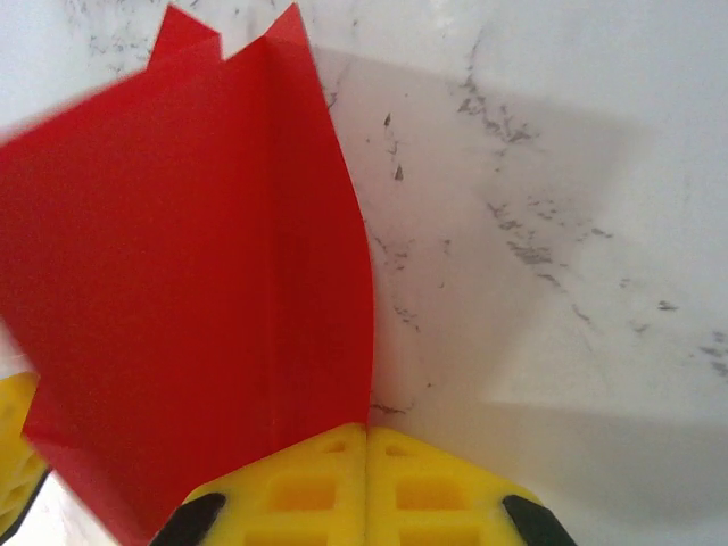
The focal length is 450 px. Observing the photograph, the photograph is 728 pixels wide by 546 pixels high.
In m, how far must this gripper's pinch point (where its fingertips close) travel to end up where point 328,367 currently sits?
0.02

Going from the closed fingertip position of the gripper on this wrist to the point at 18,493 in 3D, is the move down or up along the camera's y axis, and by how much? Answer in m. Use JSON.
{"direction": "down", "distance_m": 0.042}

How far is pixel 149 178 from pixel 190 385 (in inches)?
1.68

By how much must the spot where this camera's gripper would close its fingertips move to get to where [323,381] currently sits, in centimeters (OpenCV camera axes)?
(-1.0, -1.2, 1.0)

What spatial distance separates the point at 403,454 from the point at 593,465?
3.0cm

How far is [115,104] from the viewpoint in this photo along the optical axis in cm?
7.5

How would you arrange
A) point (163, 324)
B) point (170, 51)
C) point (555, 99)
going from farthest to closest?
point (170, 51), point (163, 324), point (555, 99)

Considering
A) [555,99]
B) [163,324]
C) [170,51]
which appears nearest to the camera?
[555,99]

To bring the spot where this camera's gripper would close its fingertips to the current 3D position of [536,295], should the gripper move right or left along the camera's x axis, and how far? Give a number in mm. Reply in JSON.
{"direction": "right", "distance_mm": 27}

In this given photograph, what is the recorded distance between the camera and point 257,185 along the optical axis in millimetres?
99

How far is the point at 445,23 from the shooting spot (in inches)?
2.92

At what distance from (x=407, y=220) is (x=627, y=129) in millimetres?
38

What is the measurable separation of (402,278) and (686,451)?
0.170 feet

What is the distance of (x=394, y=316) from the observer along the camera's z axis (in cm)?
9.1

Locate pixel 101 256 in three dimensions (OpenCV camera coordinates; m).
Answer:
(-0.045, -0.003, 0.076)

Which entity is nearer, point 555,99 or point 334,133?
point 555,99

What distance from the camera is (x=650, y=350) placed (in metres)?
0.06

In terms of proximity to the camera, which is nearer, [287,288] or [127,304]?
[127,304]

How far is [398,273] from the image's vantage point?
0.290 feet

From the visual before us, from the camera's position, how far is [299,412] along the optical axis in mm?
110

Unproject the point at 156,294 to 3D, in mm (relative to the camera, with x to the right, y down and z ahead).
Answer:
(-39, 3, 85)

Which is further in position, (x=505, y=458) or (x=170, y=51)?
(x=170, y=51)

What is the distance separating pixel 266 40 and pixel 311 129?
0.079ft

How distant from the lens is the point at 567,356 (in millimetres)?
70

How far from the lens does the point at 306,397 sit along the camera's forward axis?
10.8cm

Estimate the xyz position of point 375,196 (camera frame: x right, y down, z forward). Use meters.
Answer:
(0.002, -0.016, 0.089)

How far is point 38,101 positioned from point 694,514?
261 millimetres
